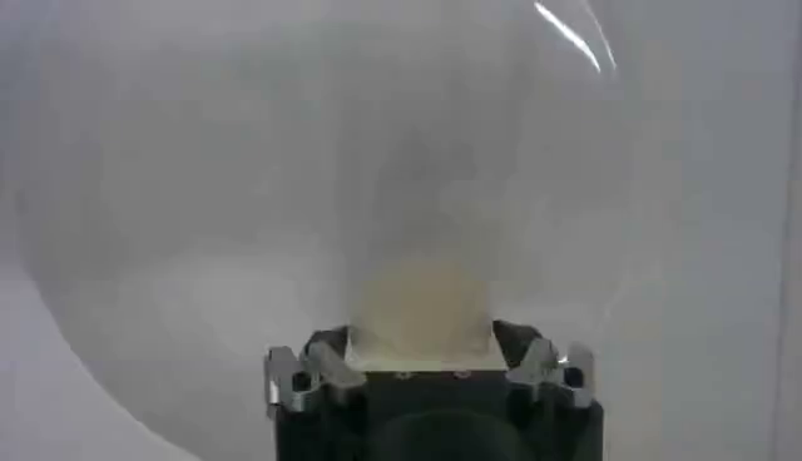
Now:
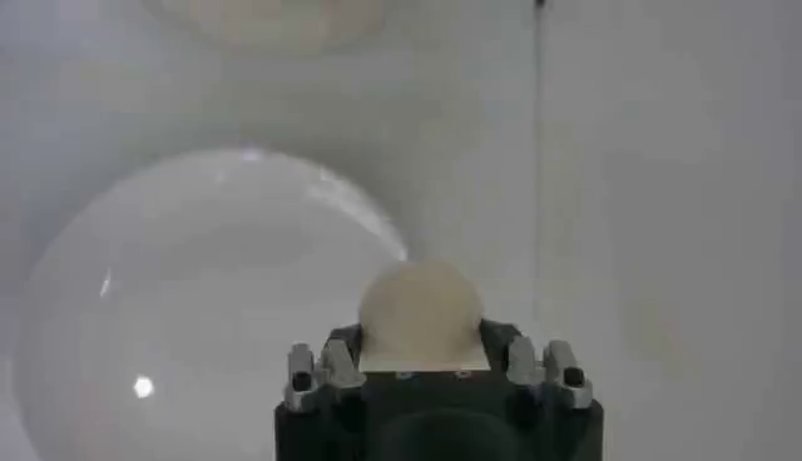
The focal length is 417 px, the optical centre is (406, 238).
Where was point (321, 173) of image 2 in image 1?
out of view
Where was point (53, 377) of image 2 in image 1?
[110, 221]
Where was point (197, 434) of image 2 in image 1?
[323, 316]
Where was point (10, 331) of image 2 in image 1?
[37, 144]
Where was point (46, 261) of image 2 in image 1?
[68, 27]
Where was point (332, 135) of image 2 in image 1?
out of view
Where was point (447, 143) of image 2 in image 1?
out of view
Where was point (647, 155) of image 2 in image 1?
out of view
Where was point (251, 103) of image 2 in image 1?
out of view
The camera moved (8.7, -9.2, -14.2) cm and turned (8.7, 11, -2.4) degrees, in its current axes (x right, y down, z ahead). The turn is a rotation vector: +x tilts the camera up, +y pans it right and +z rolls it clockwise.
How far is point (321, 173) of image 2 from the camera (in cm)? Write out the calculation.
Match in image 1: out of view, so can't triangulate
Depth ≈ 39.1 cm
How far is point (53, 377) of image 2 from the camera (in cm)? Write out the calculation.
Match in image 1: (110, 221)
Lens distortion: small
Corrected for the turn = (110, 221) rotated by (-8.7, -11, 2.4) degrees = (-33, 271)
Parallax in y = 271 - 377 = -106 px
Pixels from centre = 271 - 238 = 33 px
Depth = (focal length · move down - pixels from centre · move ahead) / parallax = (417 · (-9.2) - 33 · (-14.2)) / (-106) = (-3836.4 - (-468.6)) / (-106) = -3367.8 / (-106) = 31.8 cm
